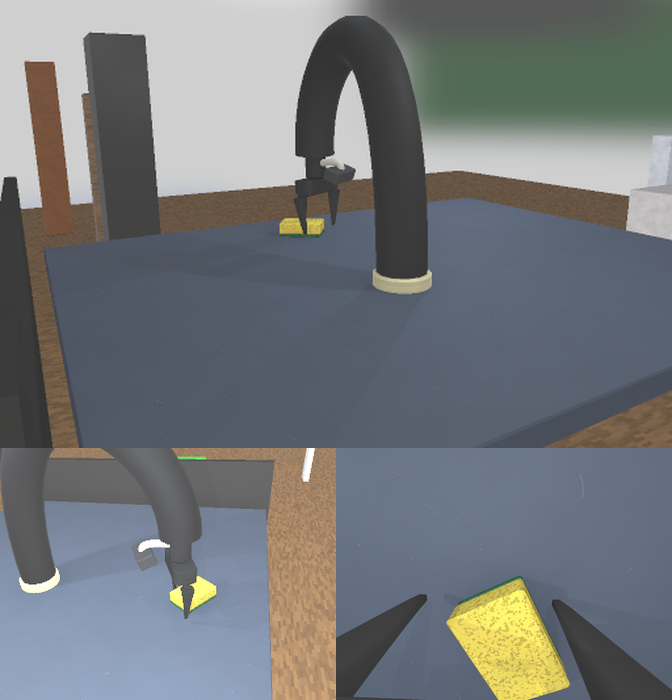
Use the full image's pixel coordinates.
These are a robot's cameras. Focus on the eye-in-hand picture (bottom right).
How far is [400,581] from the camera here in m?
0.13

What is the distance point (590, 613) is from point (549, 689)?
2.55 inches

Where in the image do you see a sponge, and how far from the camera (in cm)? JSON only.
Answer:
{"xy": [508, 642], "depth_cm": 11.1}

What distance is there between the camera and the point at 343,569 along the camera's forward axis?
130 mm

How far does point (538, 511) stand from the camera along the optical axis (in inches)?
4.40

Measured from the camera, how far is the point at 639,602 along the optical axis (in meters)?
0.13

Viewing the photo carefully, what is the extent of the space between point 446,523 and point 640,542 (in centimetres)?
13.3

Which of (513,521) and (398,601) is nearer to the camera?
(513,521)

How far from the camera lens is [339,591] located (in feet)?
0.45

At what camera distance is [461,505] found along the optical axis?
4.43 inches

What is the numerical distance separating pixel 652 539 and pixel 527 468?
3.77 inches

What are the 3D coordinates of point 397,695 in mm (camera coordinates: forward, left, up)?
(172, 108, -123)

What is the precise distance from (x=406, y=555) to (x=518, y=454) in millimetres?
102

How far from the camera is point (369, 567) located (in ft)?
0.42

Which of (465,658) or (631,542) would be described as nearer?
(631,542)

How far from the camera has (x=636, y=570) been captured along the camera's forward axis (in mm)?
122

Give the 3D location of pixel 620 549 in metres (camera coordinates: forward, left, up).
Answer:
(0.118, -0.081, 0.017)

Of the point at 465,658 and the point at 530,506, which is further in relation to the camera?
the point at 465,658
